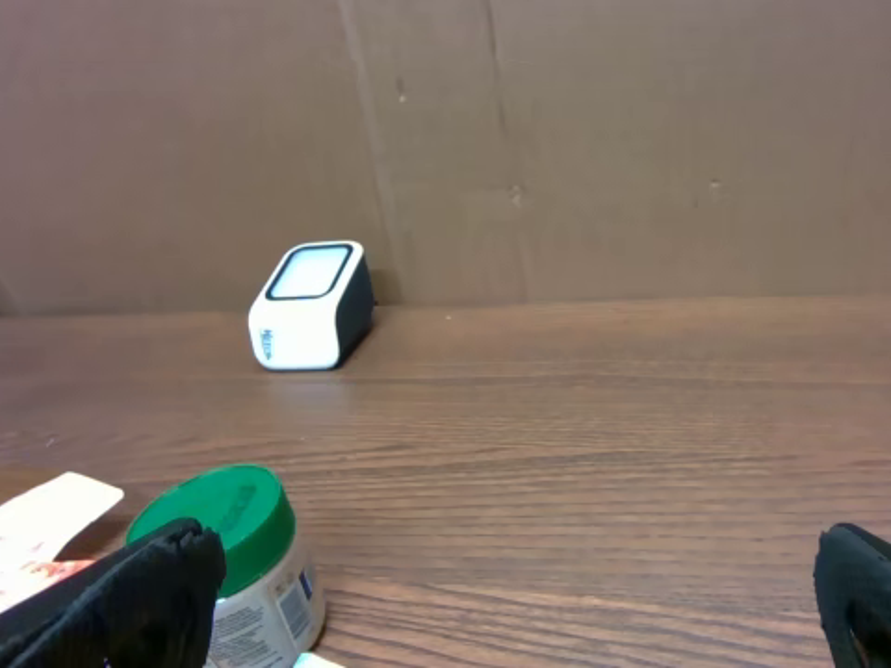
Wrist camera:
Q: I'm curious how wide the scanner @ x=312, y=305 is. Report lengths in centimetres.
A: 11.7
